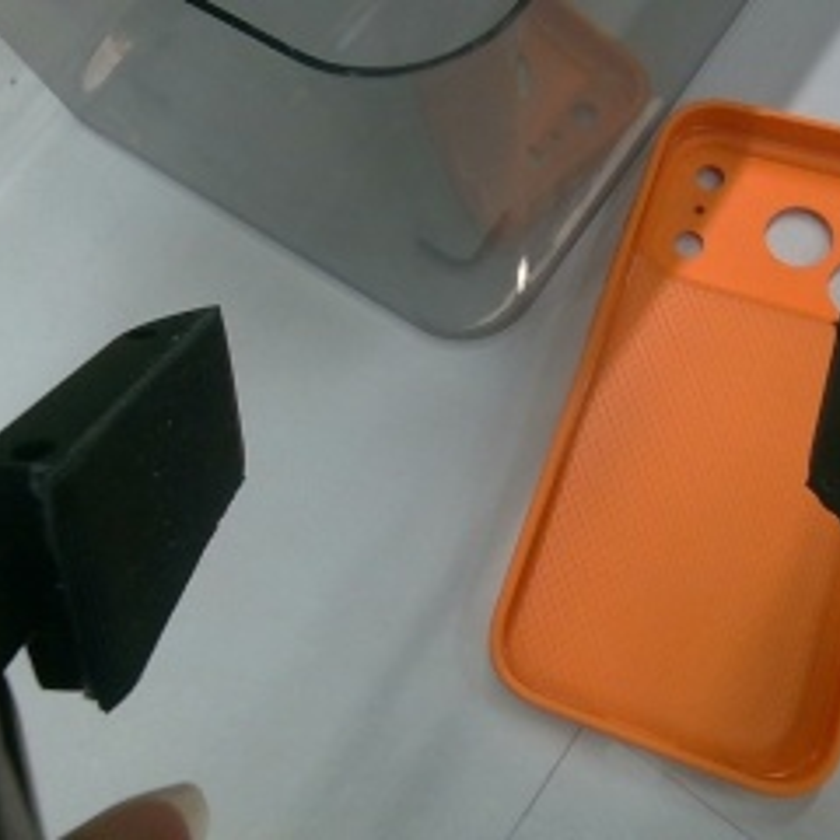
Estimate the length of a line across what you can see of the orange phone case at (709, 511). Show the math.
Real span ≈ 15.5 cm
Endpoints: (654, 748), (802, 121)
Span in pixels = √((802 - 654)² + (748 - 121)²) = 644 px
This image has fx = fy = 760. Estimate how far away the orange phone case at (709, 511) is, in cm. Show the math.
Depth = focal length × real span / span in pixels = 760 × 15.5 / 644 = 18.3 cm
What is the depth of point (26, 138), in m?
0.230
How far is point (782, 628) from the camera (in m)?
0.165
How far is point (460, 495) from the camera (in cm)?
18.2
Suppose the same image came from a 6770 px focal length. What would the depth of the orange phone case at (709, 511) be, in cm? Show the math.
Depth = focal length × real span / span in pixels = 6770 × 15.5 / 644 = 162.9 cm
